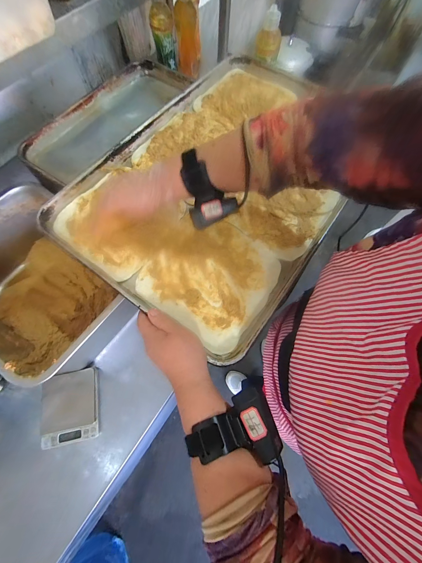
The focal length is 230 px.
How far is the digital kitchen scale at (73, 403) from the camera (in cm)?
45.4
